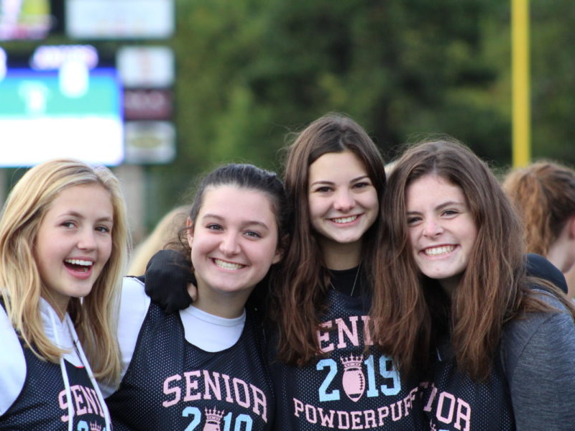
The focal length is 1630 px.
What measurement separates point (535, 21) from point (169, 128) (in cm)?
1136

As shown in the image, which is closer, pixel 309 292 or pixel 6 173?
pixel 309 292

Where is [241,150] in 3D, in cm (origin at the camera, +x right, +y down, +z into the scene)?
(-110, -157, 3940)

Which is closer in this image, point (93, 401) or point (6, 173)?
point (93, 401)

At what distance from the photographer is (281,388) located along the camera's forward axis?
18.2 feet

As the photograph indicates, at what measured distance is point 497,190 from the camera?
5.51m

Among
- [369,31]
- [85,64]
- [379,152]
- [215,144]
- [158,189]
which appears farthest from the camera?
[215,144]

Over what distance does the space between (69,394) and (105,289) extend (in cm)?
75

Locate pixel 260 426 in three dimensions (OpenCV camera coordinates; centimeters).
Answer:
(-9, 69, 533)

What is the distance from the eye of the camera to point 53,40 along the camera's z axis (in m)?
22.0

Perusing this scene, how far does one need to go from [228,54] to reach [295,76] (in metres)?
8.15

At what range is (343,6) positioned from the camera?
36785mm

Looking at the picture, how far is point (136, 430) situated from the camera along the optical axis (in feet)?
17.6

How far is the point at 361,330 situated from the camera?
554 cm

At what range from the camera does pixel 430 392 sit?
543cm

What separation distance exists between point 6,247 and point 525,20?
1176 cm

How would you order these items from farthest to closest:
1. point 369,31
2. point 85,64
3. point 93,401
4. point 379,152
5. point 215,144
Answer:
point 215,144
point 369,31
point 85,64
point 379,152
point 93,401

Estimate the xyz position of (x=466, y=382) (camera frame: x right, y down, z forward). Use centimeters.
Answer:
(57, 53, 520)

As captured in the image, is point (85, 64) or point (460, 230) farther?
point (85, 64)

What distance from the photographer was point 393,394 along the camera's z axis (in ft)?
17.7

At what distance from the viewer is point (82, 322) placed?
5490 millimetres

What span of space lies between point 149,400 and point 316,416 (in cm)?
55

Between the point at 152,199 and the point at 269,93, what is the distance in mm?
12291
